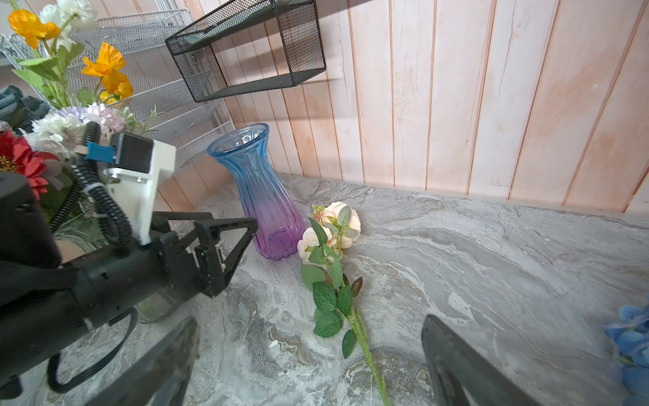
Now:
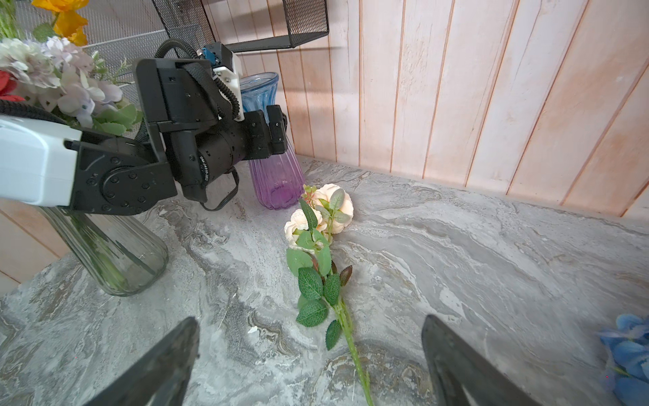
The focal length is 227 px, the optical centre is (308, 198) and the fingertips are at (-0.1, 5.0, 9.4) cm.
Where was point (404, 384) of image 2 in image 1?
[419, 386]
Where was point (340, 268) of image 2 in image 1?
[352, 280]
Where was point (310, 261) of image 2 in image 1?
[323, 275]
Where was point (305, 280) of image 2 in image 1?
[319, 294]
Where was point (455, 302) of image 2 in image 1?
[463, 305]
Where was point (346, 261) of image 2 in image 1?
[357, 273]
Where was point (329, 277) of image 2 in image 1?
[341, 289]
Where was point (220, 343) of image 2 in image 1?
[244, 358]
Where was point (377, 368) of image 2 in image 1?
[393, 372]
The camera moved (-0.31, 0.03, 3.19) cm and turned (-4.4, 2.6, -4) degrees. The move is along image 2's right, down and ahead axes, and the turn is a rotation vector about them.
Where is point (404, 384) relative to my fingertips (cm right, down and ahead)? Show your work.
Match in image 1: (419, 386)
Lens distortion: small
Corrected for the turn = (419, 386) rotated by (4.4, -2.6, 4) degrees = (389, 361)
Parallax in y = 361 - 384 = -23 px
Pixels from centre = 361 - 198 = 163 px
Depth = (focal length · move down - pixels from centre · move ahead) / parallax = (227 · 0.03 - 163 · 3.19) / (-23) = (6.81 - 519.97) / (-23) = -513.16 / (-23) = 22.3 cm
Right of the camera ≈ 9.6 cm
Down from the camera ≈ 17.2 cm
Offset = (right, down, depth) - fingertips = (9.6, 17.2, 22.3) - (-0.1, 5.0, 9.4) = (9.7, 12.2, 12.9) cm
Is that point where the fingertips would close? no
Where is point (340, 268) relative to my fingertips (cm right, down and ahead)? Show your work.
Match in image 1: (352, 280)
Lens distortion: small
Corrected for the turn = (352, 280) rotated by (4.4, -2.6, 4) degrees = (335, 263)
Parallax in x = 335 - 340 = -5 px, too small to triangulate
Depth by eye ≈ 34.1 cm
Right of the camera ≈ 4.9 cm
Down from the camera ≈ 9.8 cm
Offset = (right, down, depth) - fingertips = (4.9, 9.8, 34.1) - (-0.1, 5.0, 9.4) = (5.0, 4.8, 24.7) cm
Is that point where the fingertips would close? no
